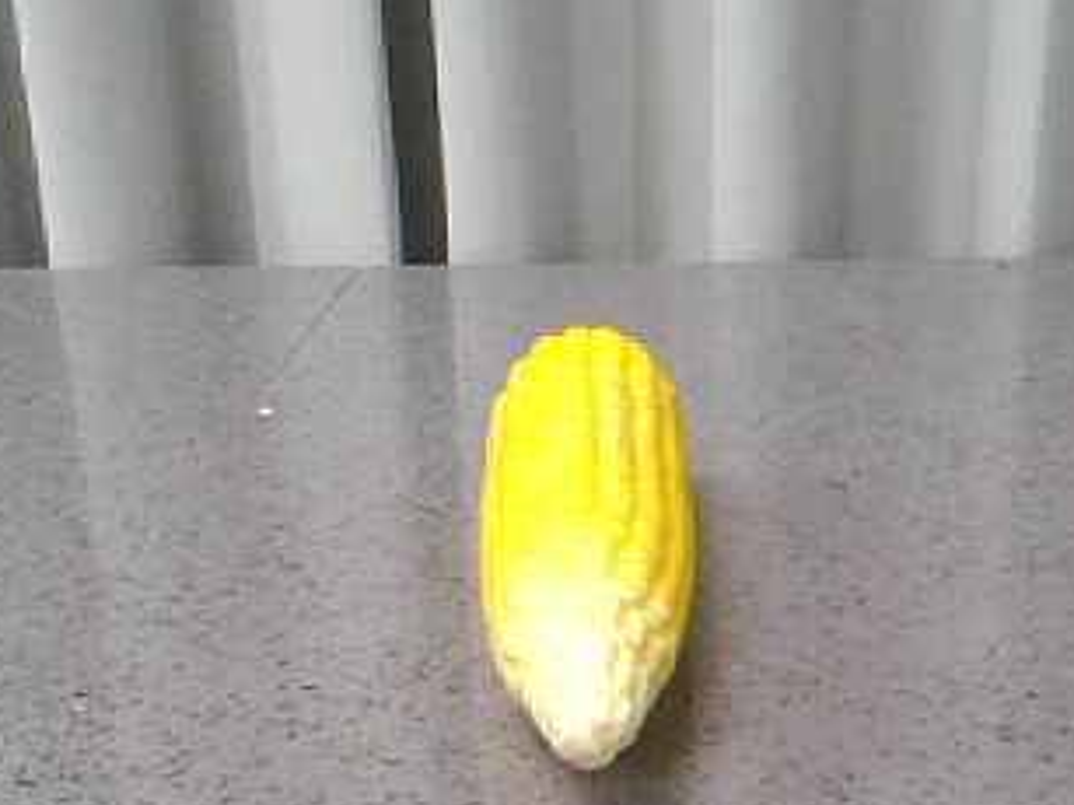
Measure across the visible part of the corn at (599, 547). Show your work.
True size ≈ 4.4 cm
Endpoints: (484, 547), (694, 547)
Size in the image = 694 - 484 = 210 px
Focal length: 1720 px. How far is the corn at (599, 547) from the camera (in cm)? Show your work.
Distance from the camera = focal length · true size / size in the image = 1720 · 4.4 / 210 = 36.0 cm
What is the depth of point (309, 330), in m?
0.647
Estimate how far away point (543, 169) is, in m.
0.729
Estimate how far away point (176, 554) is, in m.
0.445
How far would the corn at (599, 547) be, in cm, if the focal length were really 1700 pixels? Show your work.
Distance from the camera = focal length · true size / size in the image = 1700 · 4.4 / 210 = 35.6 cm
